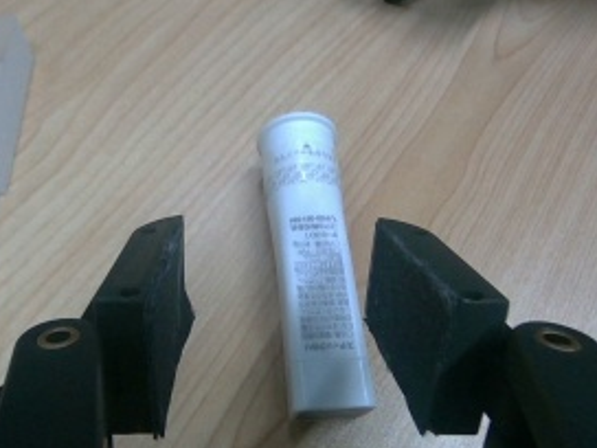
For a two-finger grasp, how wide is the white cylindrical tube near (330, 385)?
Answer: 1.9 centimeters
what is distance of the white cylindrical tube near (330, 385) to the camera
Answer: 11.4 centimeters
